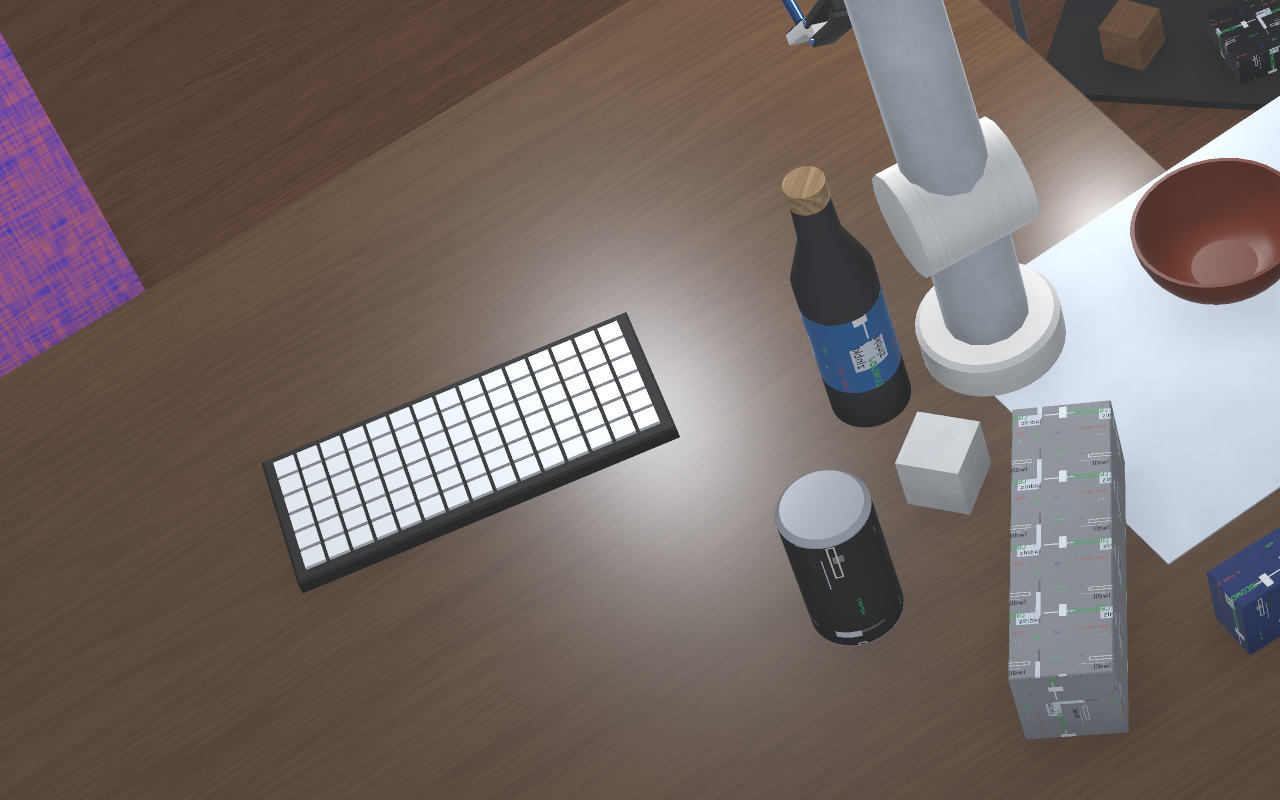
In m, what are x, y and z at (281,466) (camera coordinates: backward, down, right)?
(-2.440, 0.050, -0.271)

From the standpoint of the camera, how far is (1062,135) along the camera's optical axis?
2474 mm

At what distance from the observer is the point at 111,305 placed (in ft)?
12.311

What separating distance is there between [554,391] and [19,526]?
17.15 inches

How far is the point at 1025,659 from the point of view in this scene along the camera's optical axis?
6.848 feet

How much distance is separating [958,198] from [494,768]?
0.506 m

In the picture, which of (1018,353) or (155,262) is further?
(155,262)

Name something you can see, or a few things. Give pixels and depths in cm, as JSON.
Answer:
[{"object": "can", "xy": [839, 557], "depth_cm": 213.9}, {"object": "box", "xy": [1068, 572], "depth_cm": 212.2}]

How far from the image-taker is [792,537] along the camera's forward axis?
2.138 meters

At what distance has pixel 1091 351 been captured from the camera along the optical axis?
2329 millimetres

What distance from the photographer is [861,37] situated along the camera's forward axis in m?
2.123

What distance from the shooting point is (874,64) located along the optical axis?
2.133 m

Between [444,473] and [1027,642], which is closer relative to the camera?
[1027,642]

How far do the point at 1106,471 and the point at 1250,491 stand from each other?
0.117 m

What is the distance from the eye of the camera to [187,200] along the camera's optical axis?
3.863 metres

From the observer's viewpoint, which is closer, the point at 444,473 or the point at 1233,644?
the point at 1233,644

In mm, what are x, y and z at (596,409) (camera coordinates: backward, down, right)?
(-2395, 7, -32)

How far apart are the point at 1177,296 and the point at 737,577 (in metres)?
0.375
